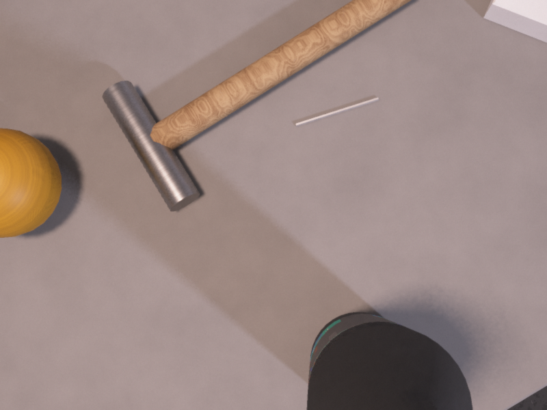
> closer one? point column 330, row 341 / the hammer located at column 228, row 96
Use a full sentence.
Between point column 330, row 341 and the hammer located at column 228, row 96, the one that comes first in depth is point column 330, row 341.
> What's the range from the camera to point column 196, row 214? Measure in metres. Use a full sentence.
Measured from the camera, point column 196, row 214 is 0.486 meters away.
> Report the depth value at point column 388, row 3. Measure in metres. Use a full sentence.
Point column 388, row 3 sits 0.476 meters from the camera.
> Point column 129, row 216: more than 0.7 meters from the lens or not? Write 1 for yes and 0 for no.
0
